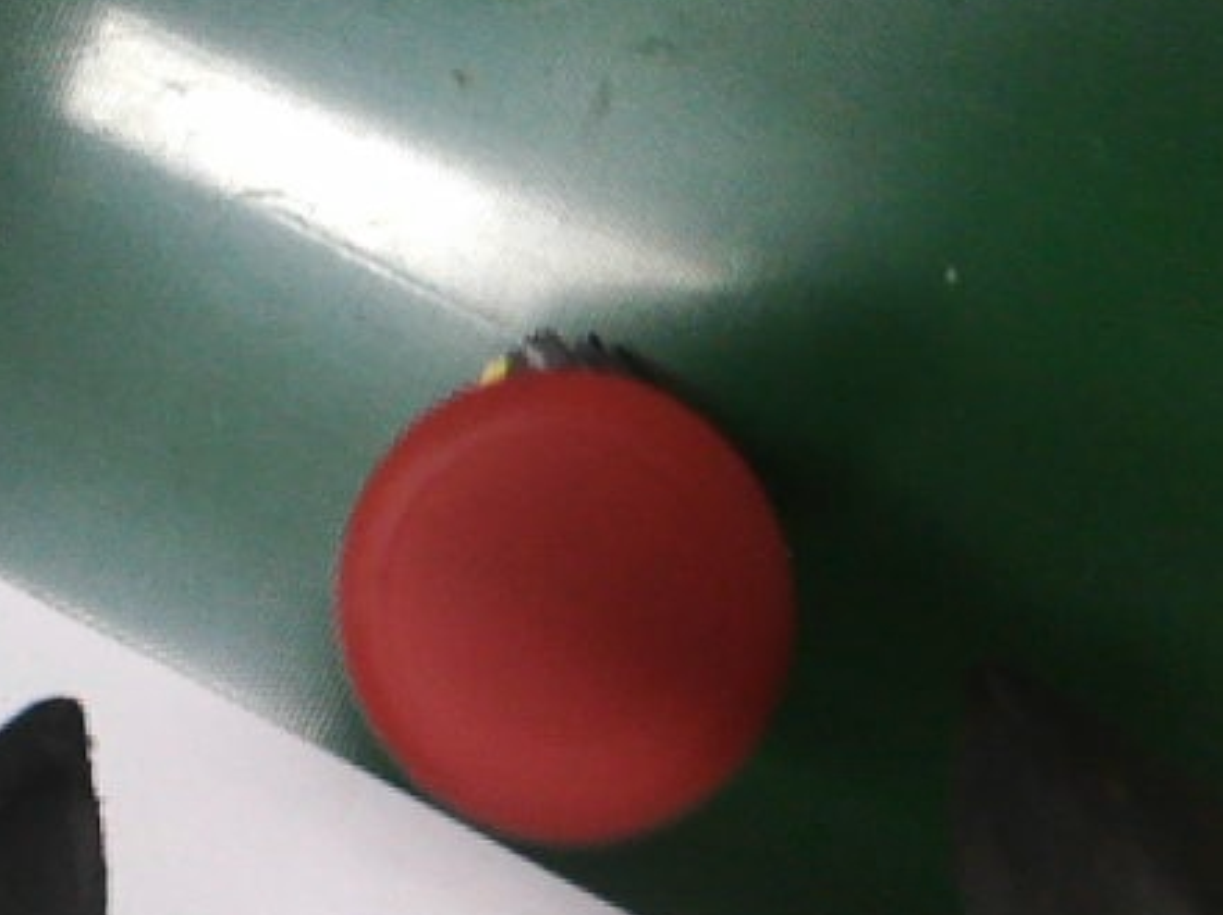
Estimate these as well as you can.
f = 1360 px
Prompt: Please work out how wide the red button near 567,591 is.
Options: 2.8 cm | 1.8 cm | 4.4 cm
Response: 4.4 cm

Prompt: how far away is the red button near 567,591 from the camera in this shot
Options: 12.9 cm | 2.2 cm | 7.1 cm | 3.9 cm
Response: 12.9 cm

